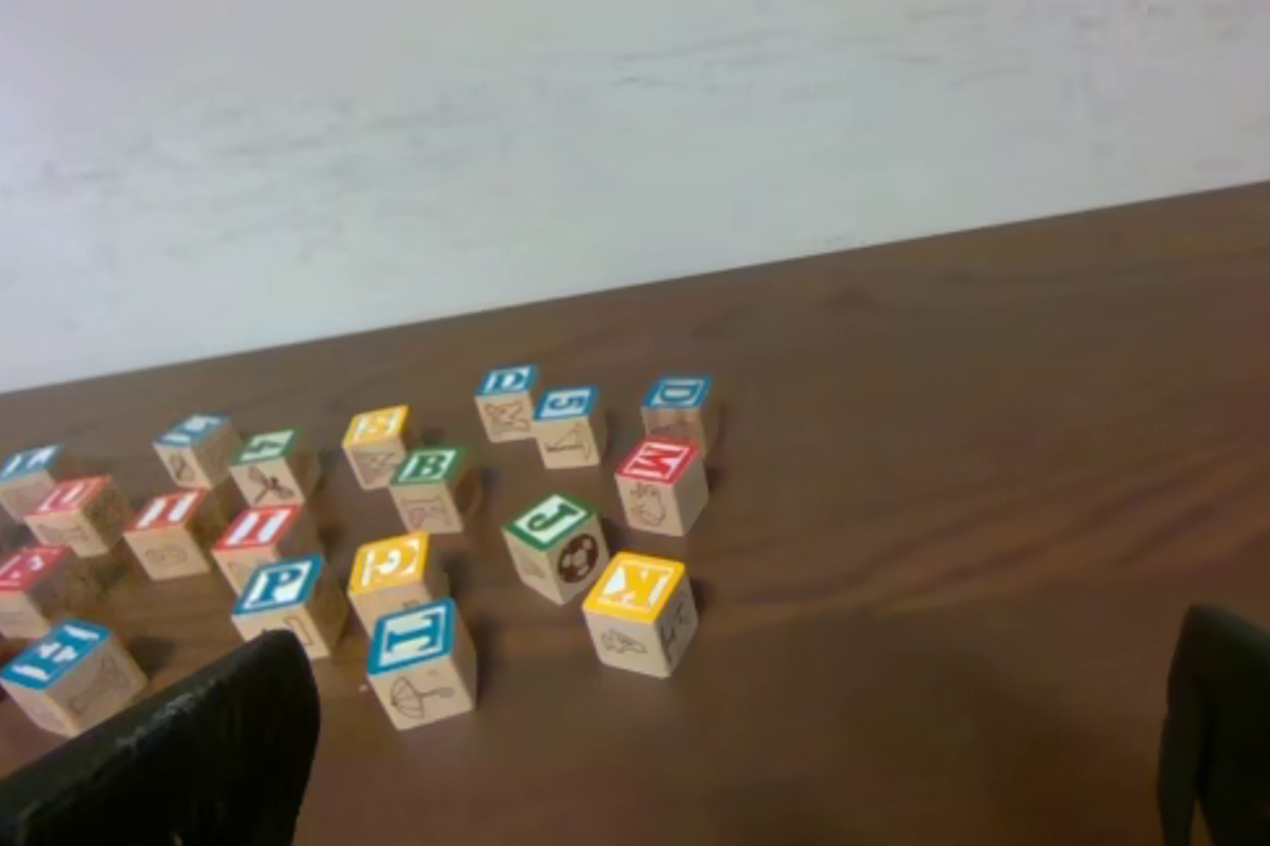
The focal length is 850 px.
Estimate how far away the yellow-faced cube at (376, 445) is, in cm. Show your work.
Real size ~ 4.1 cm
Endpoints: (374, 411), (380, 489)
Size in the image = sqrt((380 - 374)**2 + (489 - 411)**2) = 78 px
Distance from the camera = focal length * real size / size in the image = 850 * 4.1 / 78 = 44.7 cm
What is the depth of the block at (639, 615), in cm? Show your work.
Real size ~ 4.0 cm
Endpoints: (628, 667), (653, 558)
Size in the image = sqrt((653 - 628)**2 + (667 - 558)**2) = 112 px
Distance from the camera = focal length * real size / size in the image = 850 * 4.0 / 112 = 30.4 cm
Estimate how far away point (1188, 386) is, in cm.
41.2
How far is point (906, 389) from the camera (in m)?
0.449
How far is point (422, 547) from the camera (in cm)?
34.7
